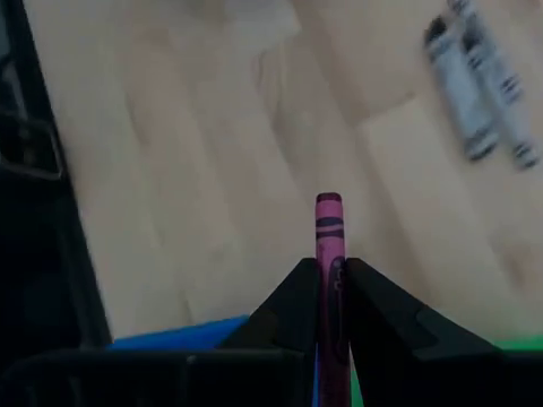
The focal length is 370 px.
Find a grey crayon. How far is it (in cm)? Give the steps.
Pixel: (472, 117)
Edges: (444, 93), (476, 82)
Size in the image = √((476 − 444)² + (93 − 82)²) = 34 px
True size ≈ 2.0 cm
Depth = focal length × true size ÷ size in the image = 370 × 2.0 ÷ 34 = 21.8 cm
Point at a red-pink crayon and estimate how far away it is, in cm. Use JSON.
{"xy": [334, 383], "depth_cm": 8.6}
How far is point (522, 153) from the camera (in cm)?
21.1
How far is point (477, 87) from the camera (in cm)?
22.2
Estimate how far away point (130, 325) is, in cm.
23.8
